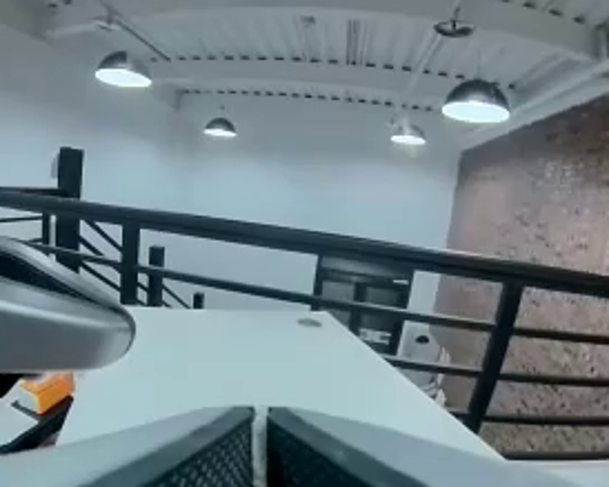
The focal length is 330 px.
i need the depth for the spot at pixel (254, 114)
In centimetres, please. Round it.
607 cm

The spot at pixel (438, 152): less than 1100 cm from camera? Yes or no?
Yes

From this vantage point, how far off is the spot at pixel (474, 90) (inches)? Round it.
88 in

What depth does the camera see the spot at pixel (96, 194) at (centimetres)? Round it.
424 cm

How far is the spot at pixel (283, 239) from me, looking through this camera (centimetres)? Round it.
115 cm

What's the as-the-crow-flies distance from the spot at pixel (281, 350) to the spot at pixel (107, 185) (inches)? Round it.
190 in

